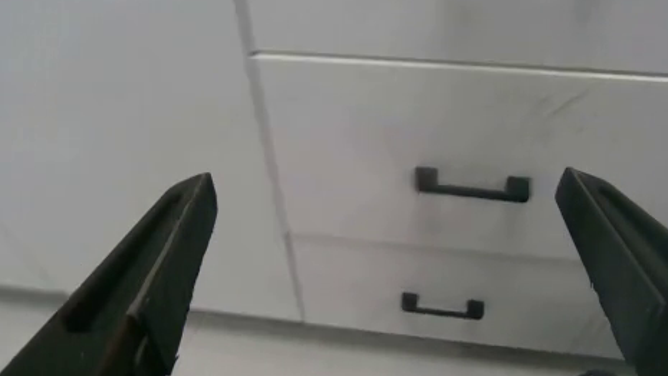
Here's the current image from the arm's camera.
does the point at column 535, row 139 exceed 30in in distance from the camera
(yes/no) No.
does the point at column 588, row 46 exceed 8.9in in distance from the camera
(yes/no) Yes.
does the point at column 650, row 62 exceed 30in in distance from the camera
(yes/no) No.
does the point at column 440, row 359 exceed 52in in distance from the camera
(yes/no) No.
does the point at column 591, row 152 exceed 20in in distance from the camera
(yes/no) No.
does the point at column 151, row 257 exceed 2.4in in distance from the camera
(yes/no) Yes.
